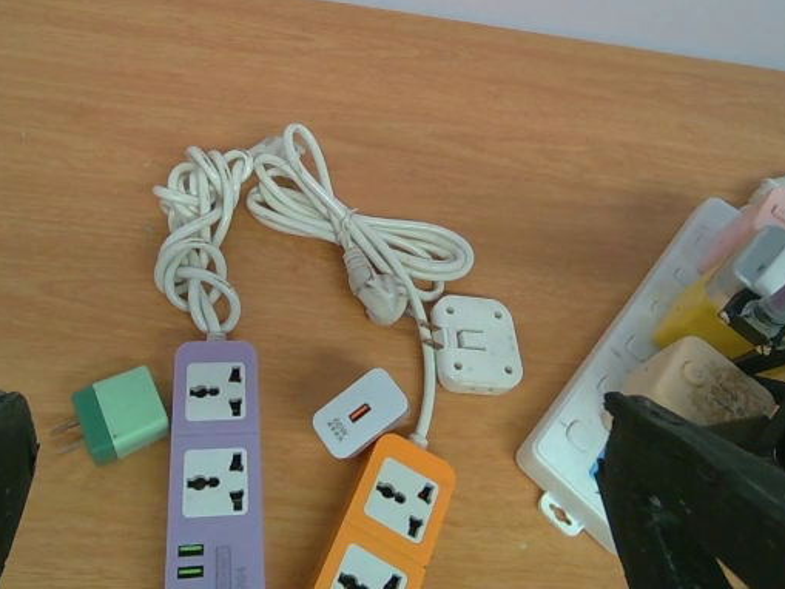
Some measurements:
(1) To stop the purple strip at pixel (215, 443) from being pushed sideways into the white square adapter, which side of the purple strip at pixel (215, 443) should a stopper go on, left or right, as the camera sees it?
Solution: Right
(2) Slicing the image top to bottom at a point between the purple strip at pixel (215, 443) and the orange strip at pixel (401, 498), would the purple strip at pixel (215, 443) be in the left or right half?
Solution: Left
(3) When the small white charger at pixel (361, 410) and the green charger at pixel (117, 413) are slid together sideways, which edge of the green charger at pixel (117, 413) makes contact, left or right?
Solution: Right
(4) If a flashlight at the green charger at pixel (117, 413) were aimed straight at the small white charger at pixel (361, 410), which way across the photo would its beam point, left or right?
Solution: Right
